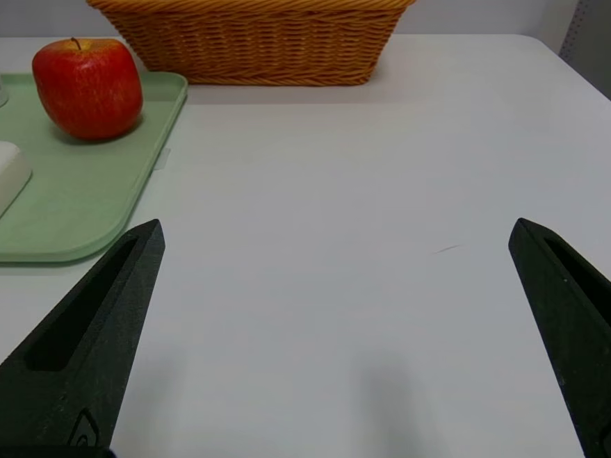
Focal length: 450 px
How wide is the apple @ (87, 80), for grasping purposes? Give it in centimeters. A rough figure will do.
7 cm
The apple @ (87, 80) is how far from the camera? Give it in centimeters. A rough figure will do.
33 cm
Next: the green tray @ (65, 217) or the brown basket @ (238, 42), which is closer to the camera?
the green tray
